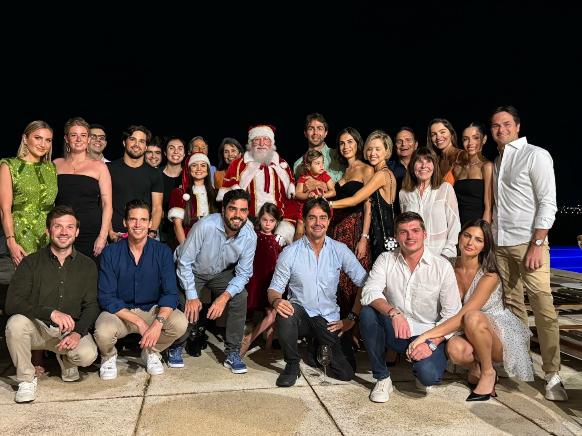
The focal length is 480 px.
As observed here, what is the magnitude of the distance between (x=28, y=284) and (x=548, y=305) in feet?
9.79

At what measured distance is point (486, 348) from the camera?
8.48ft

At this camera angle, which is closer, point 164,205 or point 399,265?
point 399,265

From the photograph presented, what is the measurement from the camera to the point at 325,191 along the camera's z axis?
3.92 meters

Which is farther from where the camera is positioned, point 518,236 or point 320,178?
point 320,178

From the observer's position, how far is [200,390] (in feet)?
8.84

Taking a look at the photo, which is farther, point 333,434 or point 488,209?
point 488,209

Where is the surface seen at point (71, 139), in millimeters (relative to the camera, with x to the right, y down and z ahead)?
(-1563, -561, 3386)

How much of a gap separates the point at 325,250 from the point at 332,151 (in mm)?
1554

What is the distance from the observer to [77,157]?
11.3 ft

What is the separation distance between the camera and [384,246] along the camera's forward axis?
3.46m

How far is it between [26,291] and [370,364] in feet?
7.19

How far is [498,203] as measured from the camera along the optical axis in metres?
3.05

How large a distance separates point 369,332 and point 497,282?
782mm

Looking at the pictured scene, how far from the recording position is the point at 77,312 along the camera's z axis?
9.27ft

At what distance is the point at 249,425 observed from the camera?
7.36 ft

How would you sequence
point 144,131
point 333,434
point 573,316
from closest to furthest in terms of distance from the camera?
point 333,434 → point 144,131 → point 573,316

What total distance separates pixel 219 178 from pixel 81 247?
1.51 metres

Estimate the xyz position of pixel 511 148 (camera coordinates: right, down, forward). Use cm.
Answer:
(138, -44, 300)

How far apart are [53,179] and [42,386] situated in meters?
1.36

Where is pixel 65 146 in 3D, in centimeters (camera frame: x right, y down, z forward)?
(-166, -53, 349)

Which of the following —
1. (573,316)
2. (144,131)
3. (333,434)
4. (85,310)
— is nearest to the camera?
(333,434)

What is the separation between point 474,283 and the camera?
278cm
